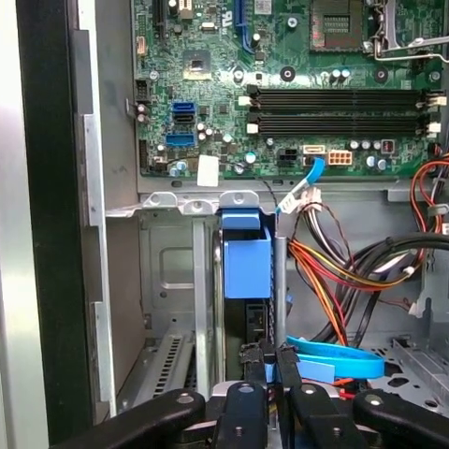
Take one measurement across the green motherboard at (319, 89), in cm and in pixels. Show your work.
Actual size ≈ 24.4 cm
Opposite edges: (136, 89), (439, 89)
Size in pixels = 439 - 136 = 303 px
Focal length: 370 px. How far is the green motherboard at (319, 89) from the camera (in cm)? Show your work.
Distance from the camera = focal length × actual size / size in pixels = 370 × 24.4 / 303 = 29.8 cm
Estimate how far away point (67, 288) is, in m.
0.148
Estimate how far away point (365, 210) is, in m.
0.319
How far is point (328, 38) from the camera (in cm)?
29.1
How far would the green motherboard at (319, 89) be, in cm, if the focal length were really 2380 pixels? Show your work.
Distance from the camera = focal length × actual size / size in pixels = 2380 × 24.4 / 303 = 191.7 cm
